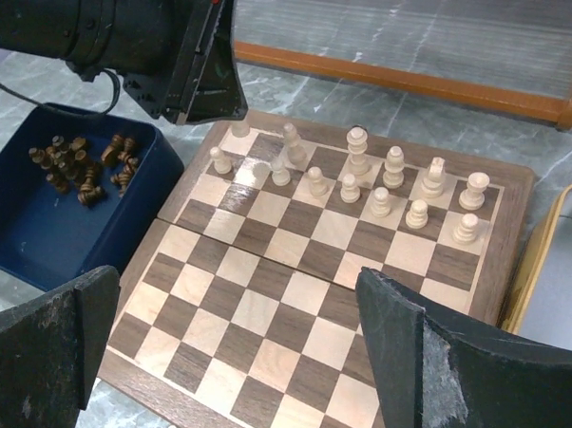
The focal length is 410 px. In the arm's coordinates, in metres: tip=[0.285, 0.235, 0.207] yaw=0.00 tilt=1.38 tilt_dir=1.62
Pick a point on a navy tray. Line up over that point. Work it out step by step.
Navy tray: pixel (19, 225)
Where the gripper would land: (304, 364)
Offset right in the image ~ -0.319 m
Offset up in the image ~ 0.171 m
Image right, in the arm's axes = (cos(yaw), sin(yaw)) = (cos(0.00), sin(0.00)) = (1.000, 0.000)
Image up, in the arm's axes = (-sin(yaw), cos(yaw)) = (0.000, 1.000)
Move = offset right * image right + offset up * image up = -0.319 * (1.000, 0.000) + 0.171 * (0.000, 1.000) = (-0.319, 0.171) m
Target = tip + move = (0.285, 0.235) + (-0.319, 0.171) = (-0.034, 0.406) m
Distance to move = sqrt((-0.319)**2 + 0.171**2) = 0.362 m
Lined up already (within 0.02 m)? 0.362 >= 0.02, so no
